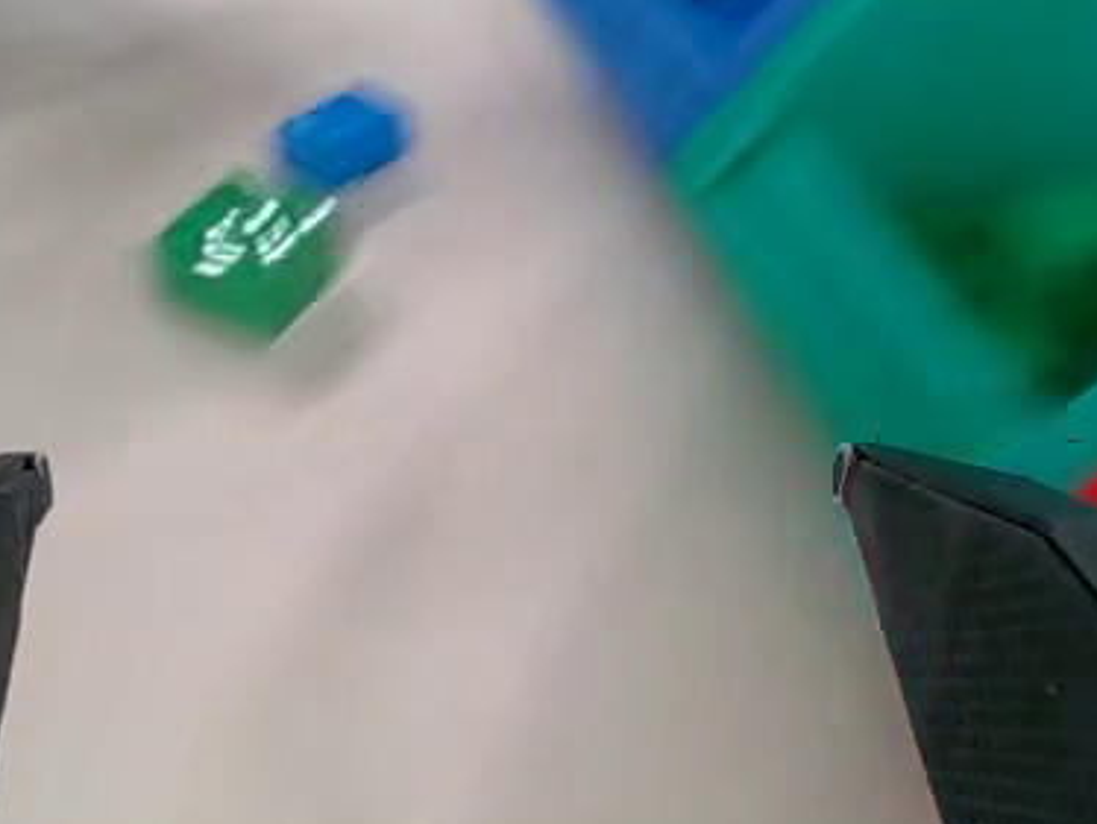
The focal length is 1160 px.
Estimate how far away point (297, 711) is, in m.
0.193
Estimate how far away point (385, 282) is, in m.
0.278
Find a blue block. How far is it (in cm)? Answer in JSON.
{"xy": [356, 133], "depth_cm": 29.9}
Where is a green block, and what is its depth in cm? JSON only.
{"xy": [250, 250], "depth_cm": 25.7}
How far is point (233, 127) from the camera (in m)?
0.333
